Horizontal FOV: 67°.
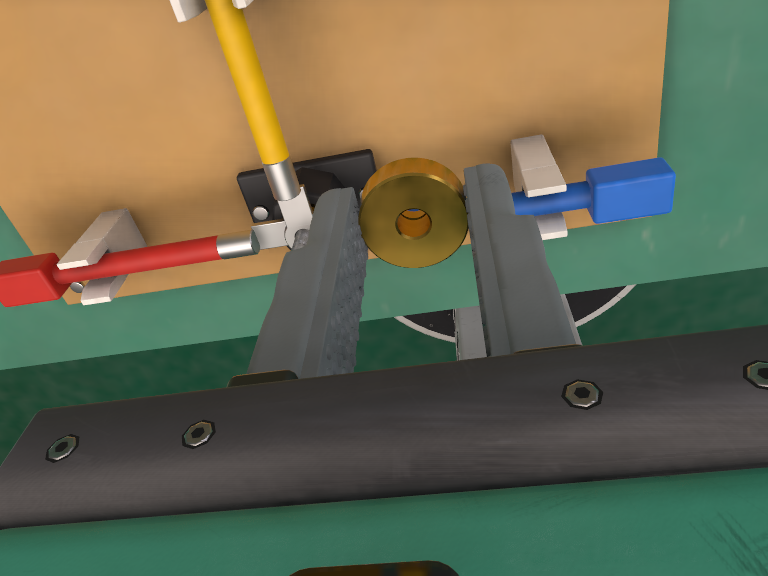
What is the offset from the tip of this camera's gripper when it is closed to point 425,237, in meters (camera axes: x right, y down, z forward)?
(0.003, 0.009, -0.005)

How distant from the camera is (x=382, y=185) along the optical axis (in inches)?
5.87

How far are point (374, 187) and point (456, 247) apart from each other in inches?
1.13

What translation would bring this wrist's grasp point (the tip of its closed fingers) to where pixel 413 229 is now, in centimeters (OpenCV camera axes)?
(0.0, 0.6, -0.1)

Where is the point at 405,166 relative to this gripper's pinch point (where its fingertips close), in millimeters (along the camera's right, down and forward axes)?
(-3, -9, -13)

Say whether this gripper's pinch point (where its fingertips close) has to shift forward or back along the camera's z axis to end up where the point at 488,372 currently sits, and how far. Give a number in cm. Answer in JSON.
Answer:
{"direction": "back", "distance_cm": 8.7}

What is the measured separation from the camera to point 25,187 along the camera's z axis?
1.025 feet

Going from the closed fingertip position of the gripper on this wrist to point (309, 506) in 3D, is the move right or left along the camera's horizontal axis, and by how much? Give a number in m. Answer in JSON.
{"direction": "left", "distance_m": 0.017}

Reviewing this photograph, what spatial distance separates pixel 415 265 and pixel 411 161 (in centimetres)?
2.9

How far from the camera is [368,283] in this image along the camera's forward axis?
1.157 ft

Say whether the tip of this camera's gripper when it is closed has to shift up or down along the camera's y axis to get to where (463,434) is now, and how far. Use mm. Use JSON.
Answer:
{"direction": "down", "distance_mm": 40}

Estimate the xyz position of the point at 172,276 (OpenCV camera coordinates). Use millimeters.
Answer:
(-126, -7, 345)

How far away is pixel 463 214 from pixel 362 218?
1.06 inches

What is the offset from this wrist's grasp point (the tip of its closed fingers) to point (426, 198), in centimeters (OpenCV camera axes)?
(0.3, -0.1, -1.2)

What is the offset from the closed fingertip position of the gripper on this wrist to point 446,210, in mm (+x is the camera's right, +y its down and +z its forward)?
(8, 2, -10)

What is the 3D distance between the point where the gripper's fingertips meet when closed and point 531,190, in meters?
0.097

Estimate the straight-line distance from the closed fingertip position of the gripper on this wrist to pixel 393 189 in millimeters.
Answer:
15

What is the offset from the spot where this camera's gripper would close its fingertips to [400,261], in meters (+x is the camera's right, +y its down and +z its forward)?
(-0.004, 0.015, 0.001)

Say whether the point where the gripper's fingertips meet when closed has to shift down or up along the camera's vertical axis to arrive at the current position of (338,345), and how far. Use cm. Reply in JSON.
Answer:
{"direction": "down", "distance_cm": 3.5}

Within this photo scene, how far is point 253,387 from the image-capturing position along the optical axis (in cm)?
8.3
